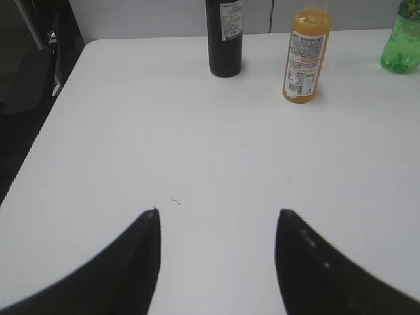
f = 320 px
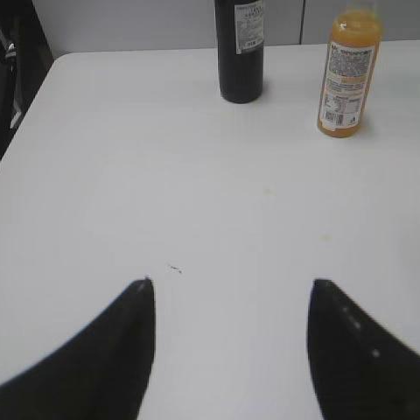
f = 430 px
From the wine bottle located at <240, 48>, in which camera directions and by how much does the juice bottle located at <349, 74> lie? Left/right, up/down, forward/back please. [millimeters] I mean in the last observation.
111 right, then 49 down, then 66 back

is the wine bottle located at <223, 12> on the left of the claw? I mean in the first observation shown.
No.

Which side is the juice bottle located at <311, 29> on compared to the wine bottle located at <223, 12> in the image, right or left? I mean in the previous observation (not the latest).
right

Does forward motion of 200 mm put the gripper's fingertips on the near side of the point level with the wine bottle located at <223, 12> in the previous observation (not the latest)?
Yes.

